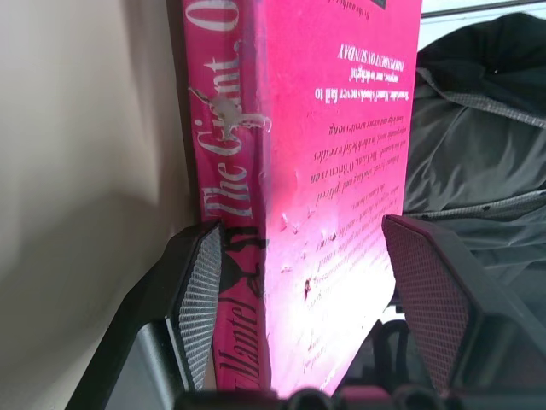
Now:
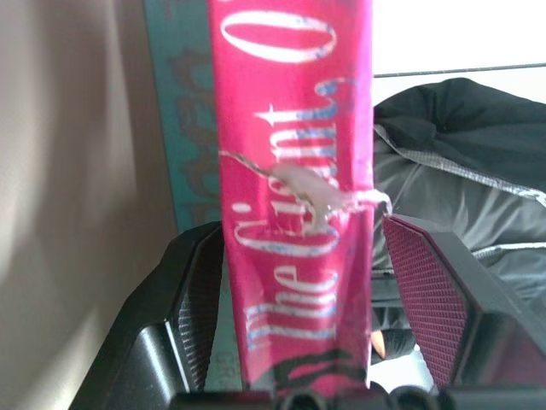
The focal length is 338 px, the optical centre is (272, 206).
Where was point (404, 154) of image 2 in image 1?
[450, 97]
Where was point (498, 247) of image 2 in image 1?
[544, 191]
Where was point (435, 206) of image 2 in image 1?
[479, 149]
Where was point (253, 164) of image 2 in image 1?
moved
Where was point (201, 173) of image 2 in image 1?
hidden
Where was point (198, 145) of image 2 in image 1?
hidden
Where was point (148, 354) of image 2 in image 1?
on the gripper
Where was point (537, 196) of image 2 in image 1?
out of view
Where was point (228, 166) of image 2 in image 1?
moved
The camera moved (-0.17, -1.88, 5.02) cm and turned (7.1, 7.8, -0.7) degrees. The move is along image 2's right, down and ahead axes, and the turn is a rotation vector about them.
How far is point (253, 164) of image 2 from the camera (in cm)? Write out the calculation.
Match in image 1: it moved, so can't triangulate
Depth ≈ 7.1 cm
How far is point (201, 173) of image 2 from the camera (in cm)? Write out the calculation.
Match in image 1: hidden, so can't triangulate
Depth ≈ 10.9 cm
